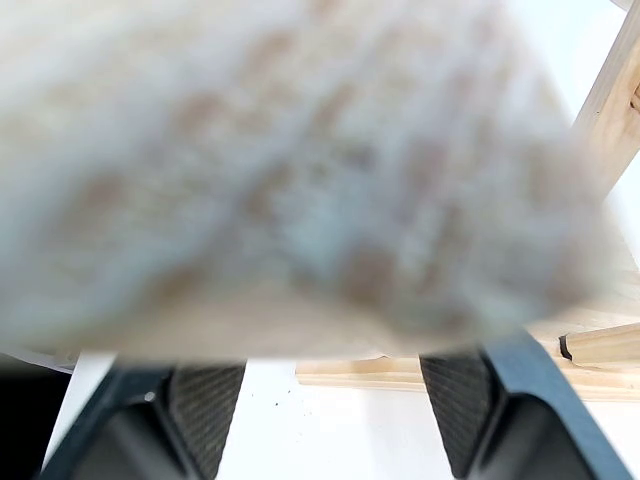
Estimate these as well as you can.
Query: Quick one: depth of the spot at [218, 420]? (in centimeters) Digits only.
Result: 7.5
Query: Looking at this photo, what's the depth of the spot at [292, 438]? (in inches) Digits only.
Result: 8.0
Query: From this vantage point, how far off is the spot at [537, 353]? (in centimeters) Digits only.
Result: 6.2
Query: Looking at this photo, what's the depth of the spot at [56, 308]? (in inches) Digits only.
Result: 2.7
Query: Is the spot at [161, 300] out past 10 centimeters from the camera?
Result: no
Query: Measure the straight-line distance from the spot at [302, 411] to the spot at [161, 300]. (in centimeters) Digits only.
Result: 17.0
